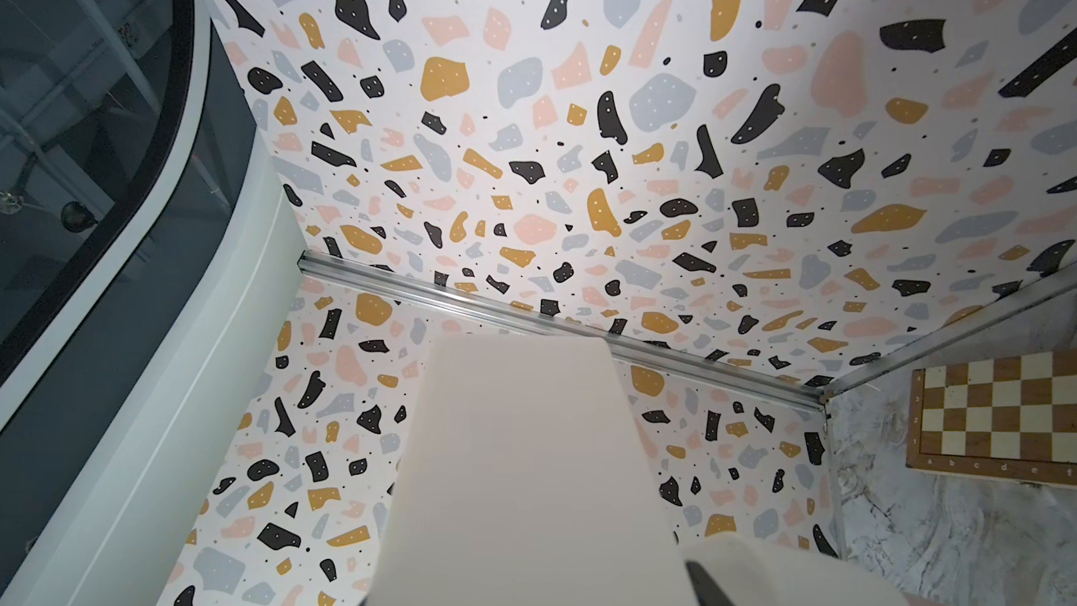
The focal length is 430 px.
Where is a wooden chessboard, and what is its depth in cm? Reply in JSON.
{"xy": [1006, 404], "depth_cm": 44.5}
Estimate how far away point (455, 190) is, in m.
0.562
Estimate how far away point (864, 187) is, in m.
0.441
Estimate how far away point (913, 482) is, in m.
0.554
